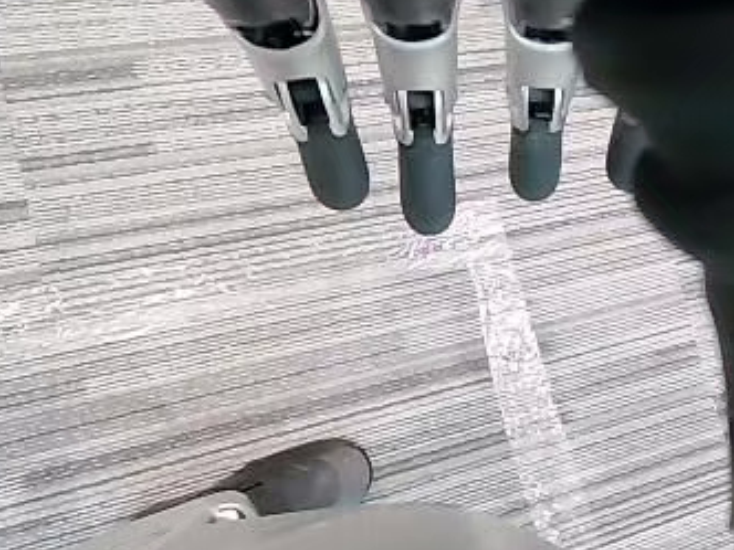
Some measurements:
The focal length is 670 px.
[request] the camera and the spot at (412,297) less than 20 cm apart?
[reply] no
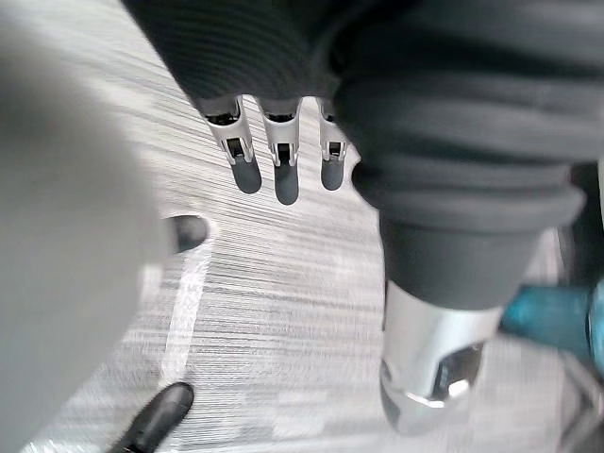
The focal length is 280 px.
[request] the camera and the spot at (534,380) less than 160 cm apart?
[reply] yes
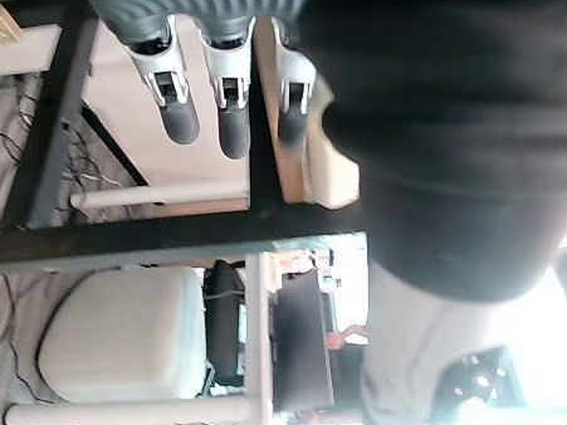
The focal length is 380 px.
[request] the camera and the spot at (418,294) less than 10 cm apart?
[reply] yes
